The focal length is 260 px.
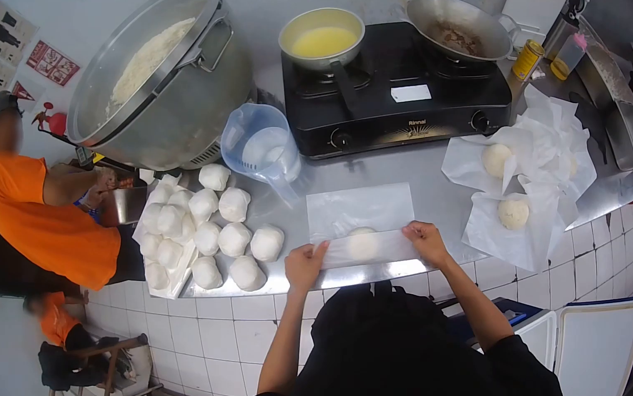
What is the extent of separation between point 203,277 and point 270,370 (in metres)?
0.312

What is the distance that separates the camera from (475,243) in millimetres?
509

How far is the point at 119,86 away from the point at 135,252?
65.7cm

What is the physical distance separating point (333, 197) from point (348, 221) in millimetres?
69

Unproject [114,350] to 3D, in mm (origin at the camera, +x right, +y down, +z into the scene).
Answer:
(-1525, 1123, 1194)

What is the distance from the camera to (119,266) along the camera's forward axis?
79.6 cm

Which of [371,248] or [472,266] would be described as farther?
[472,266]

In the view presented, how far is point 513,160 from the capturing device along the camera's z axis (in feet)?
1.583

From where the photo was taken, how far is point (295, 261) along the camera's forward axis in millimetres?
520

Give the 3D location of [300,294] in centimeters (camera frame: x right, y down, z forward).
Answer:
(-3.1, 18.5, 46.6)

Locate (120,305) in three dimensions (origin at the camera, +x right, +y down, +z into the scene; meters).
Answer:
(-1.802, 0.957, 1.658)

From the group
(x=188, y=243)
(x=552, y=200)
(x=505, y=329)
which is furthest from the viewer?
(x=188, y=243)

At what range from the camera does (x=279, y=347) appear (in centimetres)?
39.2

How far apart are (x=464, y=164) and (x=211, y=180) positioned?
64.6 cm

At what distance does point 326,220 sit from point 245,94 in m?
0.363

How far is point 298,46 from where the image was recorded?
567 millimetres

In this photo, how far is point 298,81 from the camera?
580 millimetres

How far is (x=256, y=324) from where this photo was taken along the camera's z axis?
136.0 cm

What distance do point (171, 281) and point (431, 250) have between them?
68.4 centimetres

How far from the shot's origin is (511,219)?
48.2 centimetres

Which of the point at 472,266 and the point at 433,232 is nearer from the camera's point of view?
the point at 433,232

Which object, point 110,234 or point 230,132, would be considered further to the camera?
point 110,234

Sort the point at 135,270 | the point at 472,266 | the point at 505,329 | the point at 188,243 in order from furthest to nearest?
1. the point at 472,266
2. the point at 135,270
3. the point at 188,243
4. the point at 505,329
